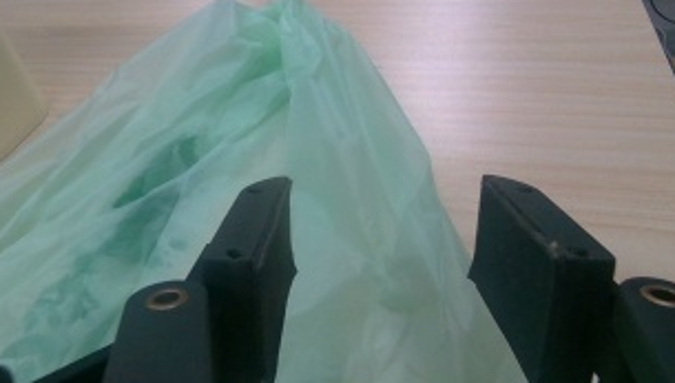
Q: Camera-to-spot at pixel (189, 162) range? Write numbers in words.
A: nine inches
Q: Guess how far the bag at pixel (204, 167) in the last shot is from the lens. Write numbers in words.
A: nine inches
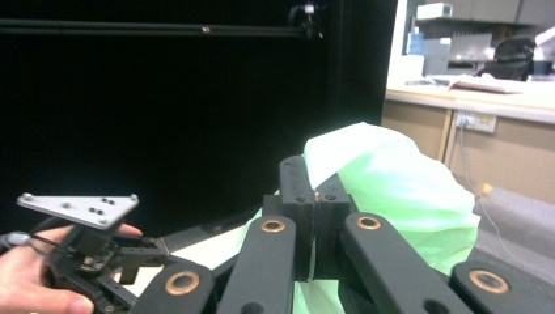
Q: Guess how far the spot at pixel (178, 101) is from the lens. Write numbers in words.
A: forty-five inches
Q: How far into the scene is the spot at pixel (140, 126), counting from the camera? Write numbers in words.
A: forty-three inches
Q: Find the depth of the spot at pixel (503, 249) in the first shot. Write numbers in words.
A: three inches
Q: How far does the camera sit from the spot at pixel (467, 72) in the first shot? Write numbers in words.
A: eleven inches
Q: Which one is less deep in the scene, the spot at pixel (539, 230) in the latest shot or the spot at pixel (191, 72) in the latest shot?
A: the spot at pixel (191, 72) in the latest shot
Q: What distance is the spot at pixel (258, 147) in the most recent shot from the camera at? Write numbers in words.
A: fifty-five inches
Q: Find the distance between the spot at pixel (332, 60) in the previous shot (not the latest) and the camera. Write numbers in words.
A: nine inches
